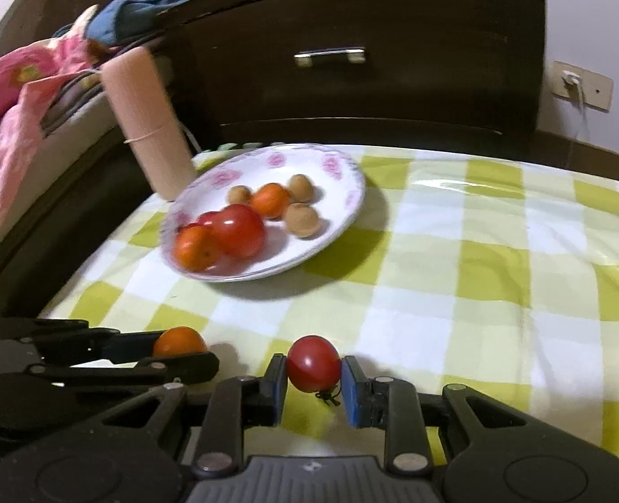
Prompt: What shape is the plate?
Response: The plate is round.

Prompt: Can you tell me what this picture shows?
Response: A black gripper holds a small red tomato above a table with a yellow-green and white checked cloth, with a plate of small round fruits and other round items behind it and a second gripper holding an orange one at the left.

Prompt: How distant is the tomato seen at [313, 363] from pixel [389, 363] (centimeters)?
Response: 7.3 cm.

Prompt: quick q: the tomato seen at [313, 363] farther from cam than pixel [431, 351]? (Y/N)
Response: N.

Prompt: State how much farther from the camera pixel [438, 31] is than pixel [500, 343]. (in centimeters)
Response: 14.0 cm.

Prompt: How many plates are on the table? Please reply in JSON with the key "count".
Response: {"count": 1}

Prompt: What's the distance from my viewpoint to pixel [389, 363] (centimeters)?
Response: 19.0 cm.

